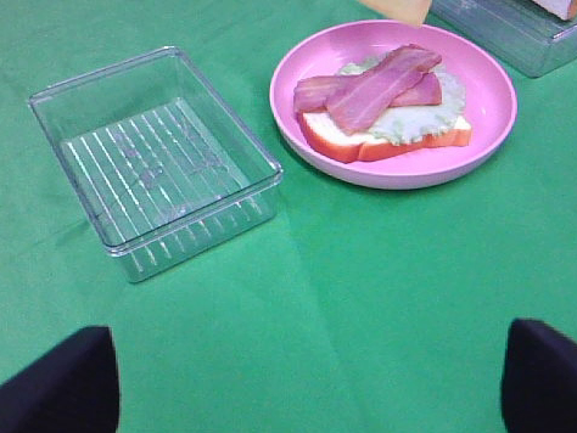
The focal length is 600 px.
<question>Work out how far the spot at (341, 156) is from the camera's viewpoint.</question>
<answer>489mm.</answer>
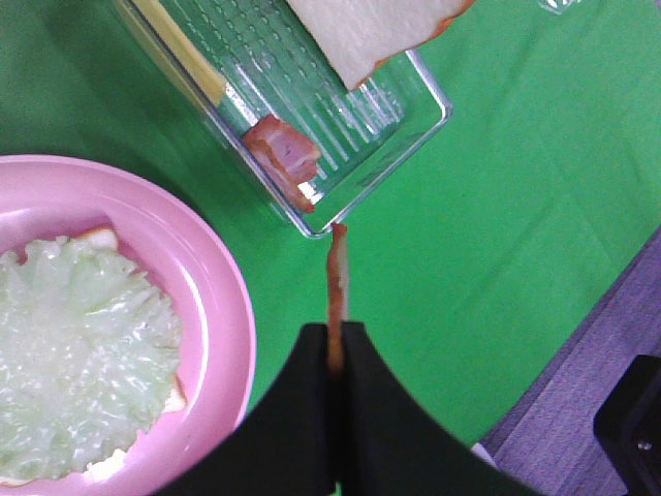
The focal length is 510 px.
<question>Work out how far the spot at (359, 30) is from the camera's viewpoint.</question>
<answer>311mm.</answer>
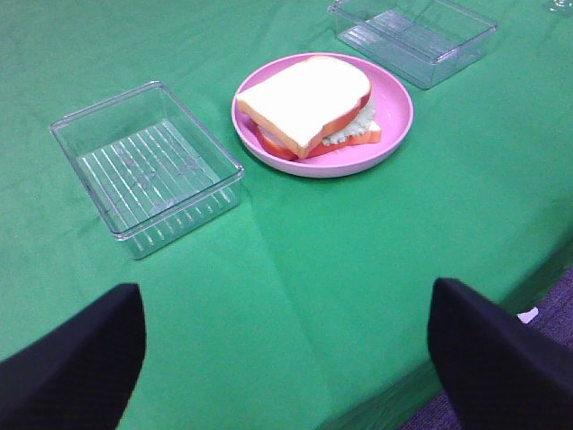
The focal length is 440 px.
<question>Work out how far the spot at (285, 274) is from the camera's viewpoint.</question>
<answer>413mm.</answer>
